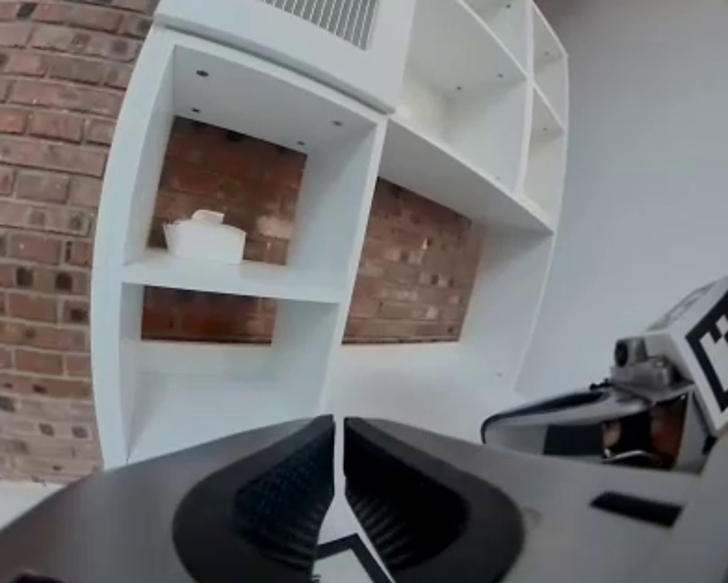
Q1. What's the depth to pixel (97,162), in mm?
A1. It's about 355 millimetres away.

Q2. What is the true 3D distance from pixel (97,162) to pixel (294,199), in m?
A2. Roughly 0.42 metres.

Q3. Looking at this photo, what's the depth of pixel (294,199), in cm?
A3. Maybe 61 centimetres.

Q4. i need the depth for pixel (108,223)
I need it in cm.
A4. Depth: 20 centimetres.

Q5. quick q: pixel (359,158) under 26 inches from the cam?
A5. Yep

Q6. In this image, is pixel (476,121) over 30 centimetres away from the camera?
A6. Yep

